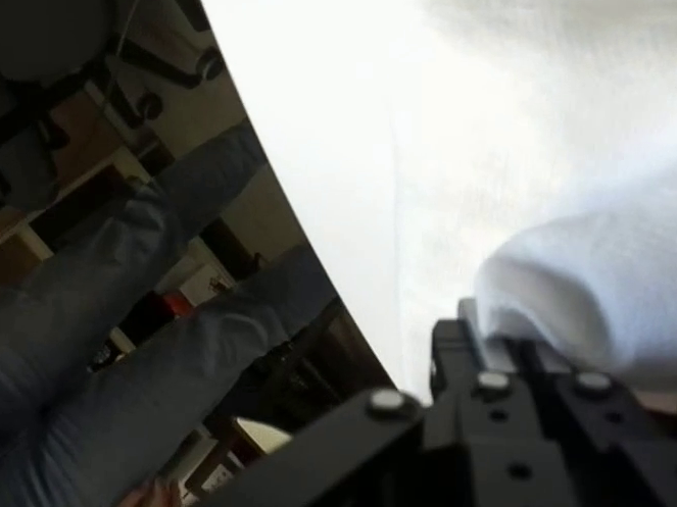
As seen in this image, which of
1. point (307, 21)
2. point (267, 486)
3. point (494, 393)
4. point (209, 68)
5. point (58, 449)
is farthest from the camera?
point (209, 68)

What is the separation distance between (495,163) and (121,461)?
109.9 centimetres

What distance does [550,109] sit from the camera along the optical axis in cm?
15.2

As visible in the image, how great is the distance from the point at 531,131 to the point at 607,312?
0.142ft

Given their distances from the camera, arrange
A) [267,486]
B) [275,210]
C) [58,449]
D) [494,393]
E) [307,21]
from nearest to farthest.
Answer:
[267,486] < [494,393] < [307,21] < [58,449] < [275,210]

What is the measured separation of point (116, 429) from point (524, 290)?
1.104 metres

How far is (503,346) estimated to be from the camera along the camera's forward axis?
144 mm

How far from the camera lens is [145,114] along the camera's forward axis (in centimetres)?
223.2

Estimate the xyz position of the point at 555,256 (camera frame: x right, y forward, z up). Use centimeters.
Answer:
(4.2, 14.2, -0.1)

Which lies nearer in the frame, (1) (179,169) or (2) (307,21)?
(2) (307,21)

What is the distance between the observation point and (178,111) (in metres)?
2.130

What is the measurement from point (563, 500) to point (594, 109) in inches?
3.21

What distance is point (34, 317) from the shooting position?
115.5cm

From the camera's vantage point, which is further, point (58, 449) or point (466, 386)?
point (58, 449)

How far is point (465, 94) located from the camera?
165mm

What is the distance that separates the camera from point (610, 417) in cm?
11.7

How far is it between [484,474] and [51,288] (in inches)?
46.92

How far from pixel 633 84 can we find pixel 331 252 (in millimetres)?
182

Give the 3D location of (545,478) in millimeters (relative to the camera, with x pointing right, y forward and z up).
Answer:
(27, 95, -29)

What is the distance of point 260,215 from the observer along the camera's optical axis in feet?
7.242

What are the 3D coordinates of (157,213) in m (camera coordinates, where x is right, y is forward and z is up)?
(-0.320, 1.335, 0.070)

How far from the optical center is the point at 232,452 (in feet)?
7.161
